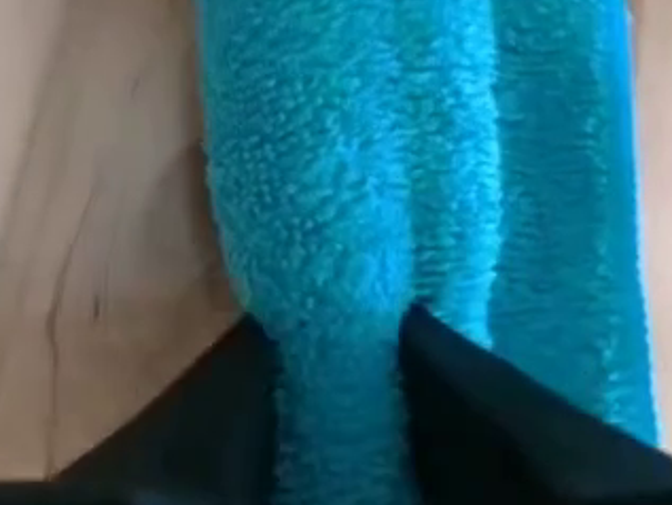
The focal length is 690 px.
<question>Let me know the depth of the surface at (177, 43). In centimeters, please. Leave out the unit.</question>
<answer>10.8</answer>
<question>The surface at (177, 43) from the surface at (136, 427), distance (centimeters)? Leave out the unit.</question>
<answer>6.6</answer>
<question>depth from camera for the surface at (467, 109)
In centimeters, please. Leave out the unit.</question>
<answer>11.1</answer>
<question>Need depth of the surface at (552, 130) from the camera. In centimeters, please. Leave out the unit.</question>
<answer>11.8</answer>
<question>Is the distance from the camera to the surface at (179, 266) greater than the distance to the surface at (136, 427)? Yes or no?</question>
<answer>Yes.</answer>
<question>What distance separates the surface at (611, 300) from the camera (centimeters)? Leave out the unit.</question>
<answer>11.6</answer>
